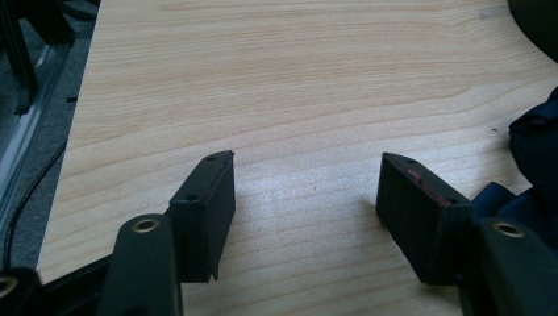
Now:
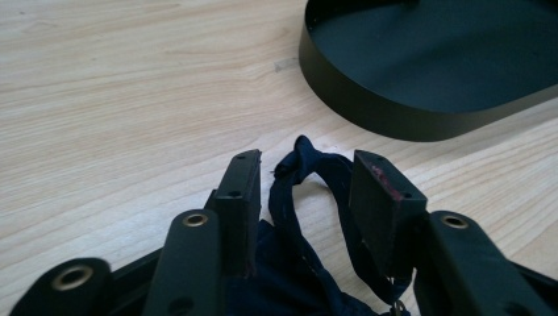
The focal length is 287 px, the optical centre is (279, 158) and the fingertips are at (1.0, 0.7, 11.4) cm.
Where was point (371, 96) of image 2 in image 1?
out of view
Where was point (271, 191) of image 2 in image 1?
[515, 149]
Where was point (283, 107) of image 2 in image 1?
[497, 59]
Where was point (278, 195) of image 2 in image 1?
[532, 152]
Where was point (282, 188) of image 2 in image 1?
[538, 144]
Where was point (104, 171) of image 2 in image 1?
[291, 96]
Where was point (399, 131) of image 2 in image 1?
out of view
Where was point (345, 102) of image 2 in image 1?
out of view
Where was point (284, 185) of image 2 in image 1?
[542, 140]
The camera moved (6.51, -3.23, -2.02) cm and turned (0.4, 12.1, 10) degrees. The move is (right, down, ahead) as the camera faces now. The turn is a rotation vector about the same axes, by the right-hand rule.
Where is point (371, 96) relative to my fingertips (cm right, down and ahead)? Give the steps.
Match in image 1: out of view, so can't triangulate
Depth ≈ 16.6 cm
Right of the camera = (x - centre x) × depth / focal length = (371 - 279) × 16.6 / 287 = 5.3 cm
Down from the camera = (y - centre y) × depth / focal length = (96 - 158) × 16.6 / 287 = -3.6 cm
From the fingertips = (right, down, depth) - fingertips = (5.3, -3.6, 16.6) - (1.0, 0.7, 11.4) = (4.3, -4.3, 5.2) cm
Between the fingers? no
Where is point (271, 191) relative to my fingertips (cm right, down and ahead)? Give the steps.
Match in image 1: (515, 149)
Lens distortion: small
Corrected for the turn = (515, 149) rotated by (-0.4, -12.1, -10) degrees = (423, 121)
Shift in x = 423 - 271 = 152 px
Pixels from centre = 423 - 279 = 144 px
Depth = (focal length × move right - pixels from centre × move ahead) / shift = (287 × 6.51 - 144 × (-2.02)) / 152 = (1868.37 - (-290.88)) / 152 = 2159.25 / 152 = 14.2 cm
Right of the camera = (x - centre x) × depth / focal length = (271 - 279) × 14.2 / 287 = -0.4 cm
Down from the camera = (y - centre y) × depth / focal length = (191 - 158) × 14.2 / 287 = 1.6 cm
From the fingertips = (right, down, depth) - fingertips = (-0.4, 1.6, 14.2) - (1.0, 0.7, 11.4) = (-1.4, 0.9, 2.8) cm
Between the fingers? no
